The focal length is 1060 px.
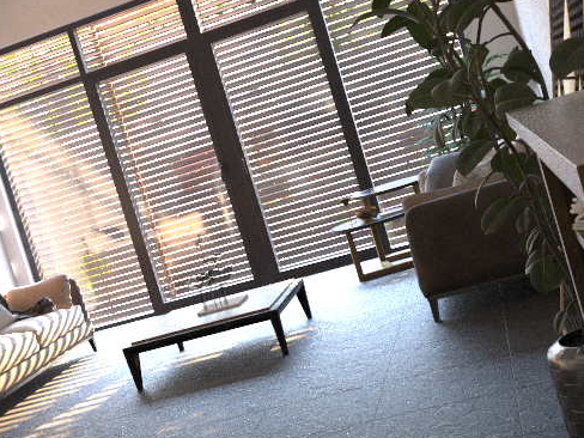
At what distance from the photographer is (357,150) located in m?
9.67

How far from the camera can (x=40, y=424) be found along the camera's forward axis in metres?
6.56

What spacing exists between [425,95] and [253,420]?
2.51m

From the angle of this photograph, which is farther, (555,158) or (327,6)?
(327,6)

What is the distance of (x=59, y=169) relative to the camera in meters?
10.2

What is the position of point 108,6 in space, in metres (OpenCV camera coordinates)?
(-1.70, -1.97, 9.75)

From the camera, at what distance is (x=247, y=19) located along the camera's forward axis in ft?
31.8

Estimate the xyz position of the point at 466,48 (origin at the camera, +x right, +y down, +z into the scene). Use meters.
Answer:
(1.37, -1.35, 8.68)

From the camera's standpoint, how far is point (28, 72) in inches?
399

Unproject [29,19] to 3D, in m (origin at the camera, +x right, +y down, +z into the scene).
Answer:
(-2.48, -1.89, 9.88)

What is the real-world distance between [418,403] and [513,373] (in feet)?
1.44

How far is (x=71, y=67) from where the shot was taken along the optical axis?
10.1m

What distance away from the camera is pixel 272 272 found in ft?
32.6

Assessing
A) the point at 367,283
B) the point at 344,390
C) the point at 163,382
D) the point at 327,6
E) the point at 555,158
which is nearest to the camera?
the point at 555,158

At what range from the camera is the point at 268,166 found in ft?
32.4

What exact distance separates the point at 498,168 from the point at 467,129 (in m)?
0.35

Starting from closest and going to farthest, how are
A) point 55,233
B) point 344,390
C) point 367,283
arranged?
point 344,390, point 367,283, point 55,233

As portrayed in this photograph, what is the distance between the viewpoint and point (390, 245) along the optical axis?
9730 millimetres

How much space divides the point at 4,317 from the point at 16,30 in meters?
3.14

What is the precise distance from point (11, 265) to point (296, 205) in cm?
287

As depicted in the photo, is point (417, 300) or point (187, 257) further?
point (187, 257)

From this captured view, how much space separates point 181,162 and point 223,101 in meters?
0.71
